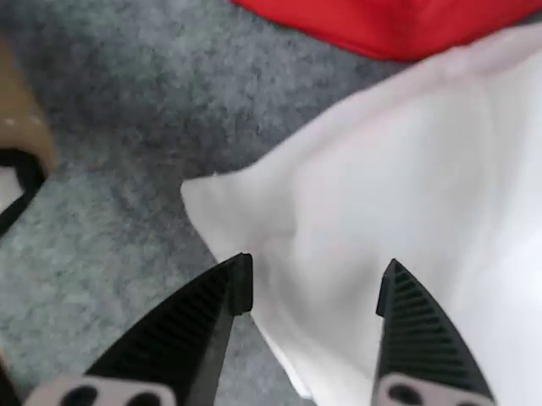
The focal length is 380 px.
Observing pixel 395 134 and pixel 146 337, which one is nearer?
pixel 146 337

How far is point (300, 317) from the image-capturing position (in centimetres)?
16.4

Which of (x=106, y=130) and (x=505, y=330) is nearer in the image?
(x=106, y=130)

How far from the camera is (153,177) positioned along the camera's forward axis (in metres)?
0.138

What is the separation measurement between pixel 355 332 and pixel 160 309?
0.100m

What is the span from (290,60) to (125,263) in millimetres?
98

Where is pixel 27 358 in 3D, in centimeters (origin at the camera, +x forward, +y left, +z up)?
(16.9, 10.5, -7.0)

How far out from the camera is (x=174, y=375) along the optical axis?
80 mm

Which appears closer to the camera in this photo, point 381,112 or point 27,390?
point 381,112

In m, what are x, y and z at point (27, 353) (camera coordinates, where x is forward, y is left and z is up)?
(0.167, 0.104, -0.067)

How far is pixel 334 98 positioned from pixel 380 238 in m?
0.058

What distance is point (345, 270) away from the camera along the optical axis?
0.513ft

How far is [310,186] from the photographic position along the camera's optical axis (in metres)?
0.142

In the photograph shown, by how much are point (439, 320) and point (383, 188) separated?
0.058 m

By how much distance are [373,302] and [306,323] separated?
0.030 metres

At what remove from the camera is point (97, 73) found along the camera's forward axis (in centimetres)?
12.4

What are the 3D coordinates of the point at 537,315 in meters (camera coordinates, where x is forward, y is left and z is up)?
(0.165, -0.116, -0.050)

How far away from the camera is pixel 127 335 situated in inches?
3.49

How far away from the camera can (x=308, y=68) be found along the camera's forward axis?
0.127 metres

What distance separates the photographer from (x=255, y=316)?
16.2 cm

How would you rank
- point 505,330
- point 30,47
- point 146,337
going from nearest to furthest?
point 146,337 < point 30,47 < point 505,330

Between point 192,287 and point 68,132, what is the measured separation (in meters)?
0.069

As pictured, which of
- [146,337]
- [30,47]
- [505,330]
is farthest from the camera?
[505,330]
